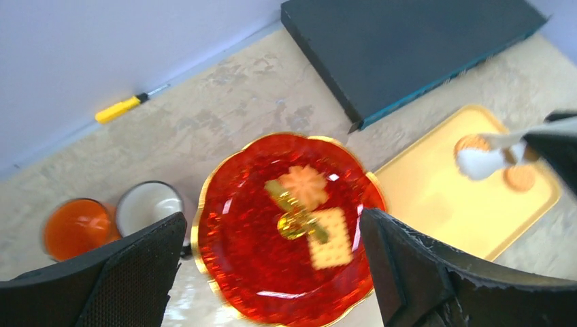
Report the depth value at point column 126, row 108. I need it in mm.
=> 535 mm
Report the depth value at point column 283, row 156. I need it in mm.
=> 266 mm
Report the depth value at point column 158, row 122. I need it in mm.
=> 527 mm
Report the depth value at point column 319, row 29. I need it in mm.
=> 544 mm
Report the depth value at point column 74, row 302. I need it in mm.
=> 70 mm
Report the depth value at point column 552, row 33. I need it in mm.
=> 614 mm
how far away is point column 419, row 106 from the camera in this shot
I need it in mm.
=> 550 mm
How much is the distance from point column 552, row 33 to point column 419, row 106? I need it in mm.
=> 359 mm
